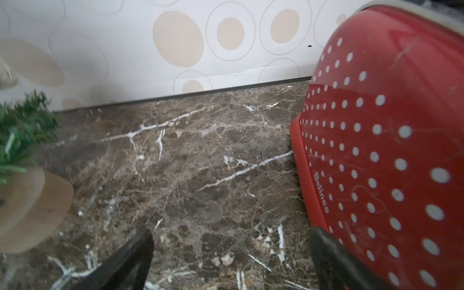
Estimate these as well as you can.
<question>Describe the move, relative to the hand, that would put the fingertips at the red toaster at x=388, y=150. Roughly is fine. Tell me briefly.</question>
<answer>Roughly 0.09 meters to the right, 0.04 meters up and 0.02 meters forward.</answer>
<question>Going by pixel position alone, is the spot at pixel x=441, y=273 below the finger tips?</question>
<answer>Yes.</answer>
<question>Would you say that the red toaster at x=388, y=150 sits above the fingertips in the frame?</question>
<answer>Yes.</answer>
